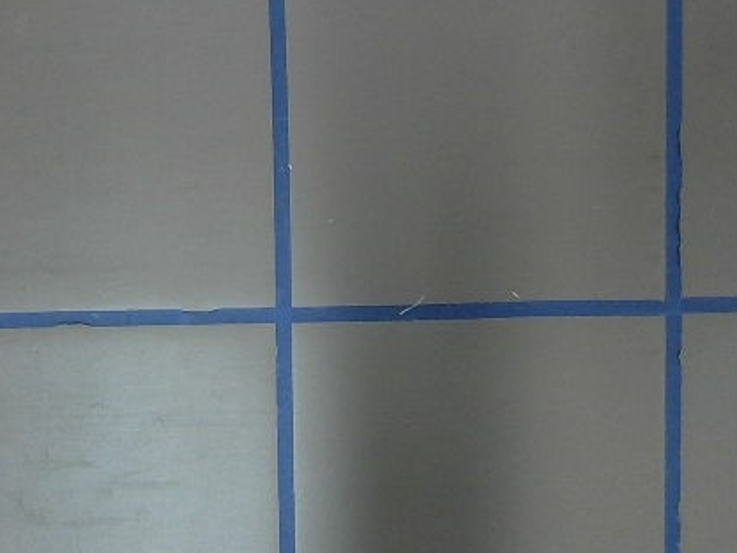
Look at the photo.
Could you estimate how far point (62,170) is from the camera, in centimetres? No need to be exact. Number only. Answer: 50
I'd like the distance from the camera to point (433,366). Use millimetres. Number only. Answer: 511
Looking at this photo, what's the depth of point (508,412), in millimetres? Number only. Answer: 514
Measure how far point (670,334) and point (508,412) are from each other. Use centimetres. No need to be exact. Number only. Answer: 11
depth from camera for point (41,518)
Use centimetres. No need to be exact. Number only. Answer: 50
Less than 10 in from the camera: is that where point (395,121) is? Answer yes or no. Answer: No.
